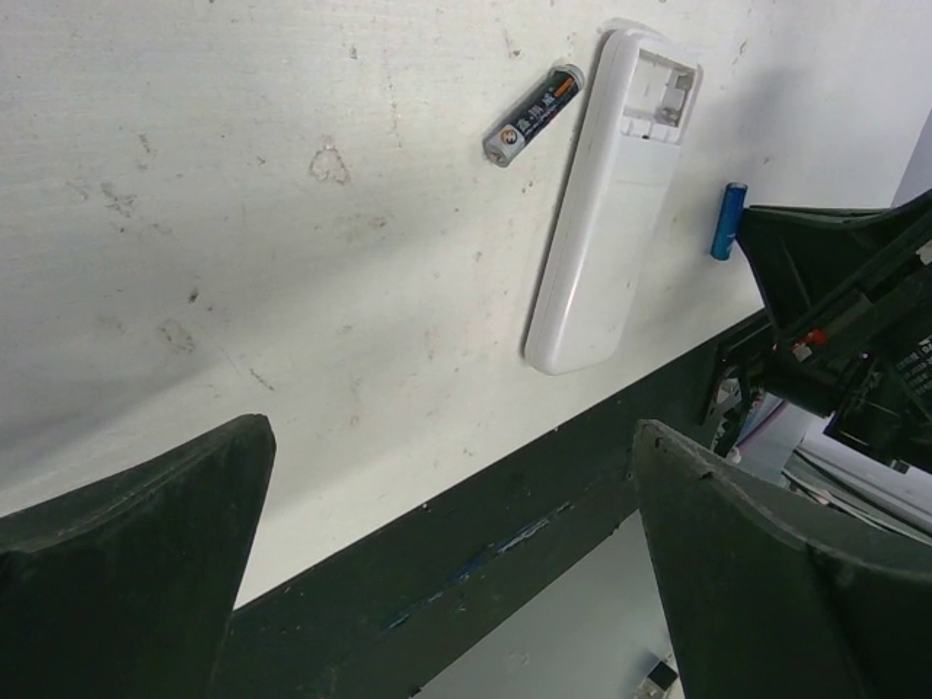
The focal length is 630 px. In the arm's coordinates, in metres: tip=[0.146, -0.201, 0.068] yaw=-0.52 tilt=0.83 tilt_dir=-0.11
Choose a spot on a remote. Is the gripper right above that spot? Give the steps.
Remote: at (605, 219)
Going straight down, the gripper lands at: (309, 331)
Error right in the picture: about 0.119 m
Error up in the picture: about 0.008 m
Picture right, in the arm's axes = (cos(yaw), sin(yaw)) = (cos(-0.52), sin(-0.52)) = (0.868, -0.497)
Picture up, in the arm's axes = (-sin(yaw), cos(yaw)) = (0.497, 0.868)
Move = error right * picture right + error up * picture up = 0.119 * (0.868, -0.497) + 0.008 * (0.497, 0.868) = (0.107, -0.052) m
New position = tip + move = (0.146, -0.201) + (0.107, -0.052) = (0.253, -0.253) m
Distance to move = sqrt(0.107^2 + (-0.052)^2) = 0.119 m
Lined up (within 0.02 m)? 0.119 >= 0.02, so no
